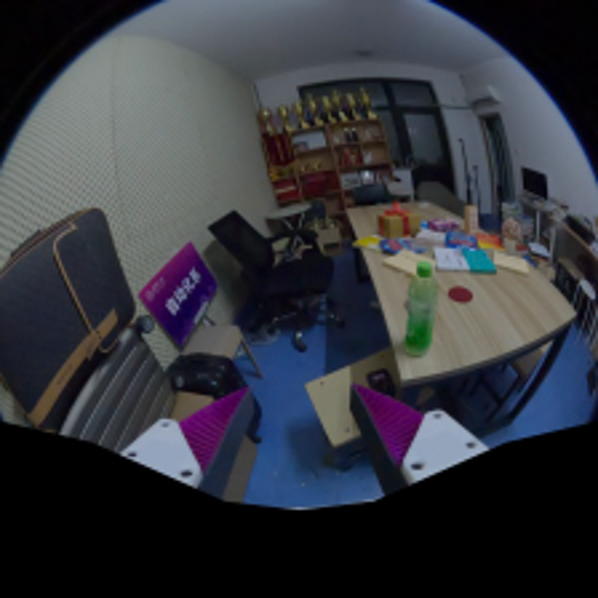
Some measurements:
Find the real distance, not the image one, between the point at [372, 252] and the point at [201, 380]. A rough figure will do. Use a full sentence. The distance from the point at [372, 252] to the point at [201, 380] is 93 centimetres.
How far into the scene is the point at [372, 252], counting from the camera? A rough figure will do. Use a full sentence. Relative to the camera, the point at [372, 252] sits at a depth of 102 centimetres.
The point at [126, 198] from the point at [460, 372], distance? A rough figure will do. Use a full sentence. The straight-line distance between the point at [126, 198] and the point at [460, 372] is 150 centimetres.
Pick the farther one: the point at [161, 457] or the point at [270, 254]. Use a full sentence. Of the point at [161, 457] and the point at [270, 254], the camera is farther from the point at [270, 254].
